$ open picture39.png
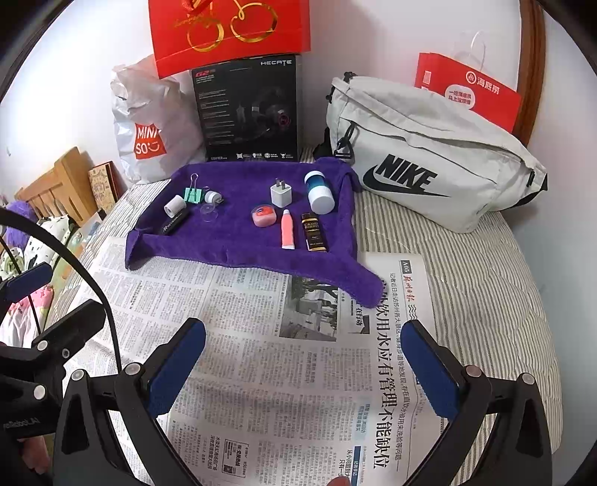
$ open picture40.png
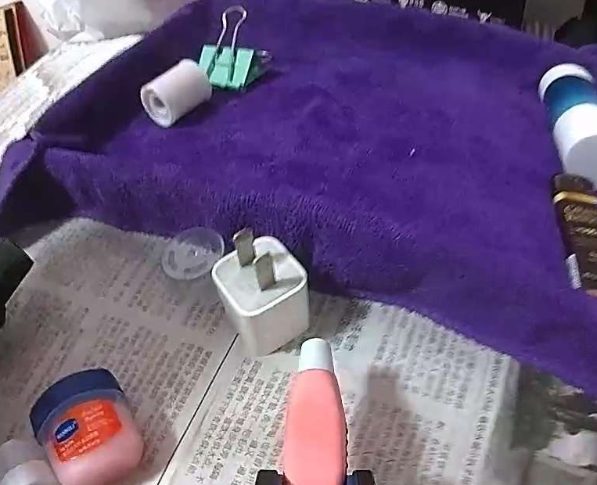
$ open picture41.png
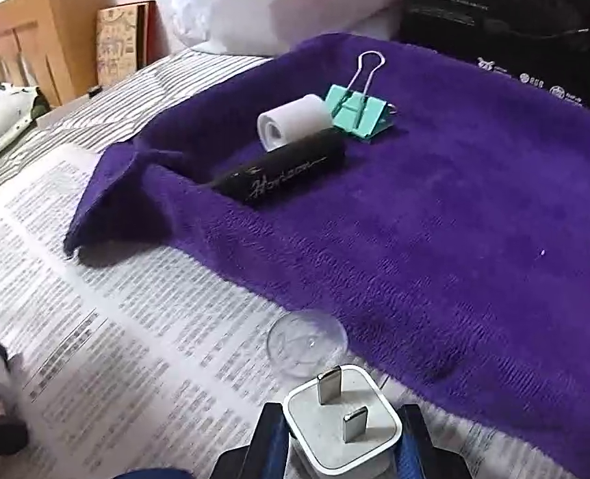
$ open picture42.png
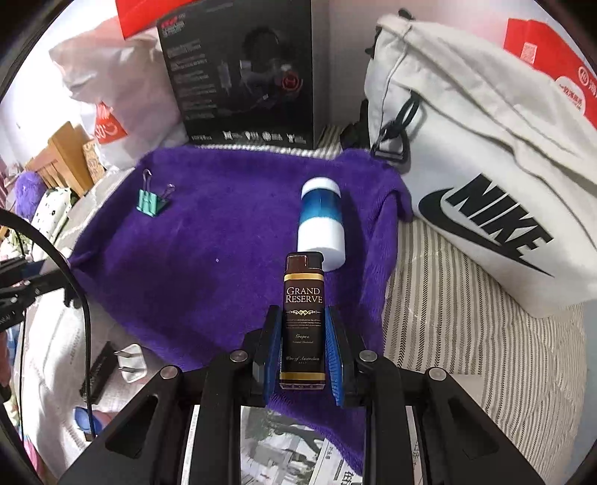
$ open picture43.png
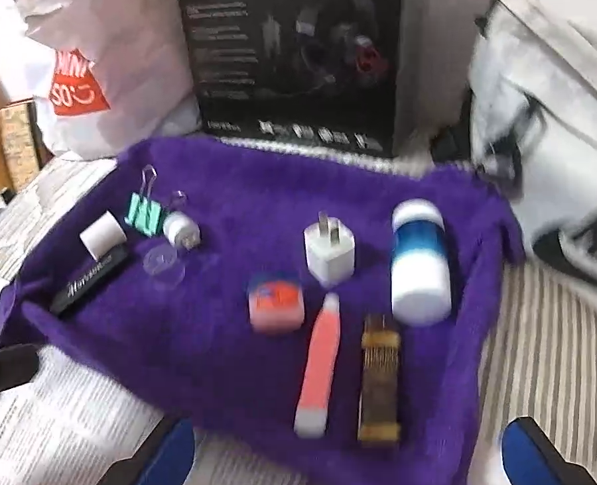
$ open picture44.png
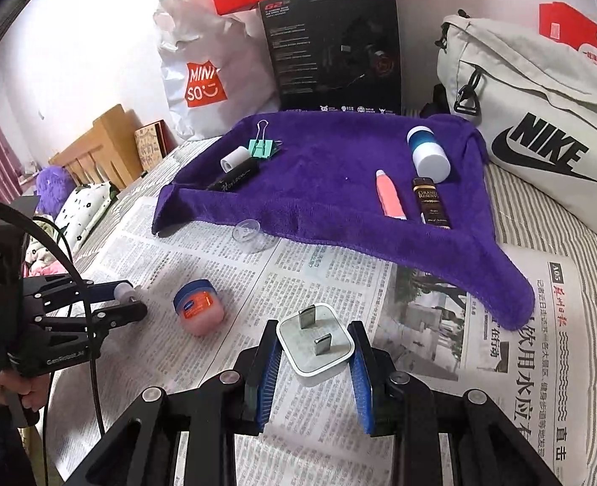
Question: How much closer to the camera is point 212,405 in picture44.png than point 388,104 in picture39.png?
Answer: 22.9 cm.

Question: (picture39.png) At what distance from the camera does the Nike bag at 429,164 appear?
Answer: 28.1 cm.

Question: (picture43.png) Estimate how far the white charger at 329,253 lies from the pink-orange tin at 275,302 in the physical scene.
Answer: 4.6 cm.

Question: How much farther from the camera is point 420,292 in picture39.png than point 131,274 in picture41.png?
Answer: 6.5 cm.

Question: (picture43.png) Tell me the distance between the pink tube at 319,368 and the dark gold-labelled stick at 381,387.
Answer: 3.5 cm.

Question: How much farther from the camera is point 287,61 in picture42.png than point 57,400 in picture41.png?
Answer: 4.6 cm.

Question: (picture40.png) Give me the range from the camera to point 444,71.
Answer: 28.6 cm.

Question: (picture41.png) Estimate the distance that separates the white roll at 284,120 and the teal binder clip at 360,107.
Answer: 5.2 cm.

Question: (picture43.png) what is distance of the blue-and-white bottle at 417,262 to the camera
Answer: 23.1 cm.

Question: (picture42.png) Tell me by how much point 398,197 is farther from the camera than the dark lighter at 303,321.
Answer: 7.0 cm.

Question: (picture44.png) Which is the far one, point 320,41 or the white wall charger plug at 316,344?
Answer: Point 320,41.

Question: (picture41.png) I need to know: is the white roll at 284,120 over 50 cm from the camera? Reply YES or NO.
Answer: NO.

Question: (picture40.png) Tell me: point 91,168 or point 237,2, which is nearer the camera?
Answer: Point 91,168.

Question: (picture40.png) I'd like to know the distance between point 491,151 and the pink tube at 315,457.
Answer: 18.4 cm.

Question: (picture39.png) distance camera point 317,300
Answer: 25.7 cm.

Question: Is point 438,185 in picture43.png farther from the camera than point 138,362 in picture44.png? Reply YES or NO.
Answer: YES.

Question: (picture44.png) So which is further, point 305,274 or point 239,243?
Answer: Point 239,243.

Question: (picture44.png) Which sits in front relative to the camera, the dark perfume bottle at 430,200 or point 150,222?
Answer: The dark perfume bottle at 430,200.

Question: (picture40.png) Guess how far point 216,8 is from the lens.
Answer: 33.9 cm.

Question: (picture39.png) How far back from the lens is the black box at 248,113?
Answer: 37.9 cm.

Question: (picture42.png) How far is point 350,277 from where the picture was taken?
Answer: 17.8 cm.

